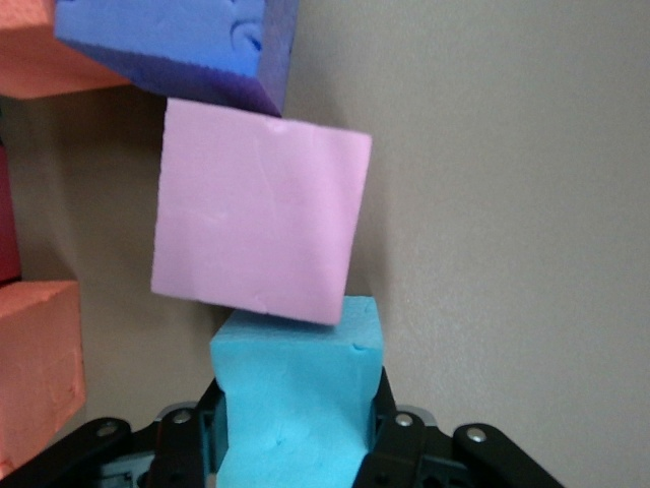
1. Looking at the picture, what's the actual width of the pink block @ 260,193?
I'd say 0.058 m.
